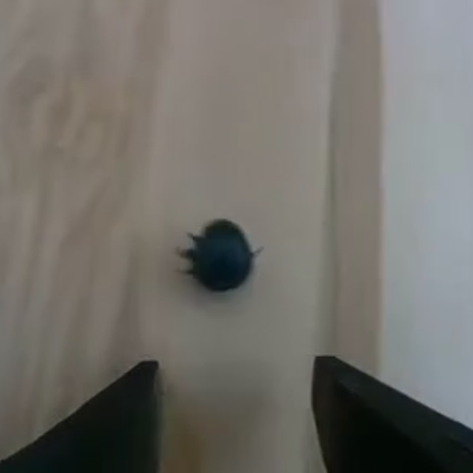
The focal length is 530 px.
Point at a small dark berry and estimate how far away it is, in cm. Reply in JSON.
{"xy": [222, 258], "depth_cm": 11.6}
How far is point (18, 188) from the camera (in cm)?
11.2
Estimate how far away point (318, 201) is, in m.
0.127
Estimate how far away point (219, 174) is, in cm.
12.3
